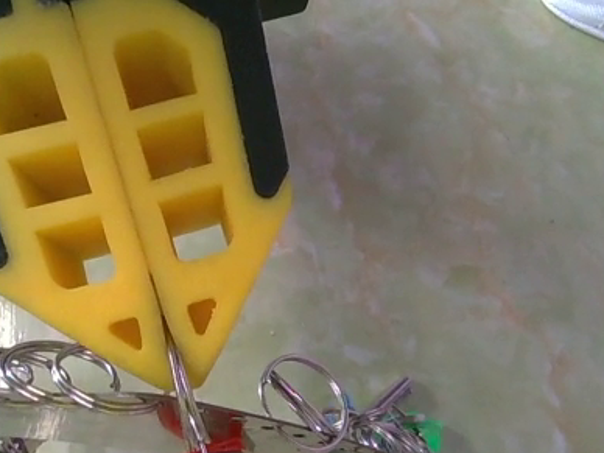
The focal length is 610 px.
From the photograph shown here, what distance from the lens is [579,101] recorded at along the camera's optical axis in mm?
353

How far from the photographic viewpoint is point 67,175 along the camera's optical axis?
0.09 metres

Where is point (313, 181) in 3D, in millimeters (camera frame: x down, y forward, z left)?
(-22, 313, -5)

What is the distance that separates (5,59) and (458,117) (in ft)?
0.94

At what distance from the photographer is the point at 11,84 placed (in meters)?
0.09

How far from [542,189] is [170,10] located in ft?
0.90

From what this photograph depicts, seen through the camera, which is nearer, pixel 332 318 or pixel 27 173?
pixel 27 173

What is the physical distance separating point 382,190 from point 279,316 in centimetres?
8.6

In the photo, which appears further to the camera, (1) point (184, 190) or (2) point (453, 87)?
(2) point (453, 87)

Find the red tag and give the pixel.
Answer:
[221,447]

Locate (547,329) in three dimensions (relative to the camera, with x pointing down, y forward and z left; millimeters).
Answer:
(48, 288, -111)

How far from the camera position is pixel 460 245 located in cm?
30.4

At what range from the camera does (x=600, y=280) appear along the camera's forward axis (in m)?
0.30

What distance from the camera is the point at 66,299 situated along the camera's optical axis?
9.1 cm

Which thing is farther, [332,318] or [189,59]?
[332,318]

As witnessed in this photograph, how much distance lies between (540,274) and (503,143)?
75 mm

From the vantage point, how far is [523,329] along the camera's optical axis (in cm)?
28.6

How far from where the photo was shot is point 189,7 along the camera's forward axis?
0.291ft
